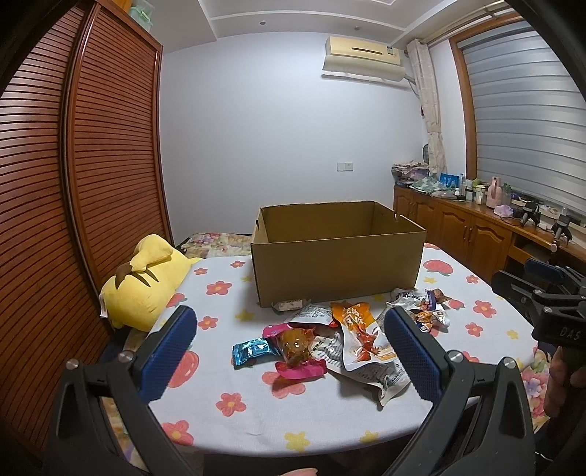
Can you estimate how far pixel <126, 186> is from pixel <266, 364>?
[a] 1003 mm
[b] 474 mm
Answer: a
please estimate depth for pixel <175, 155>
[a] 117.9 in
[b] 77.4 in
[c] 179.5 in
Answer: b
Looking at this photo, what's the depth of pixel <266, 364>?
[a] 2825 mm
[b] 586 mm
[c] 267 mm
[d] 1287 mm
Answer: c
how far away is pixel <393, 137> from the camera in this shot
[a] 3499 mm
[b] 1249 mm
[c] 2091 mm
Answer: c
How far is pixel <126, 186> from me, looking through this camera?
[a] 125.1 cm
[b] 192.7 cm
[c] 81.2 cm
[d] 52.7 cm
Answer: c
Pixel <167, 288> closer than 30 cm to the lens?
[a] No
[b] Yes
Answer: a
